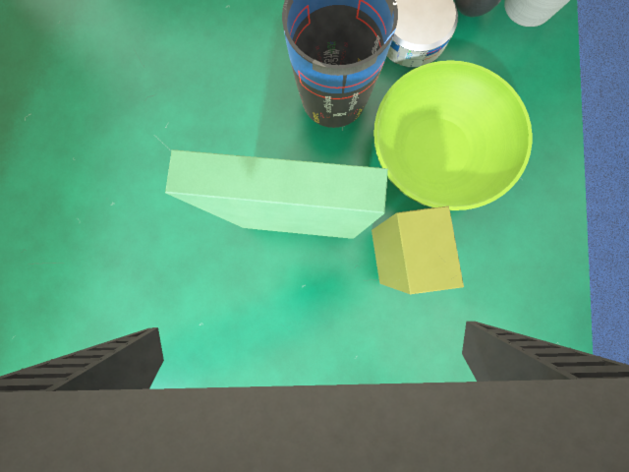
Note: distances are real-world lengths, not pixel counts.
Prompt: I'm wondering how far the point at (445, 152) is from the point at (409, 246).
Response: 179 millimetres

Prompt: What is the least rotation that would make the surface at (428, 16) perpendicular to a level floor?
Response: 90°

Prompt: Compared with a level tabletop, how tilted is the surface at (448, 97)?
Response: 36°

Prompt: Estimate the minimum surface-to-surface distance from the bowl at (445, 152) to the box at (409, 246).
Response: 17 millimetres

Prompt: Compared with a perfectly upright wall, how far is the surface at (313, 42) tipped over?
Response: 5°

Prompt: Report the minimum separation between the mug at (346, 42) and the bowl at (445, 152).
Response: 14 millimetres

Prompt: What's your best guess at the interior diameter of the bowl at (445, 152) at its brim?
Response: 155 millimetres

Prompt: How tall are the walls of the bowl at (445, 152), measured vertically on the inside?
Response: 40 millimetres

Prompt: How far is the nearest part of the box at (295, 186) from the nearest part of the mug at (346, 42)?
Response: 98 millimetres

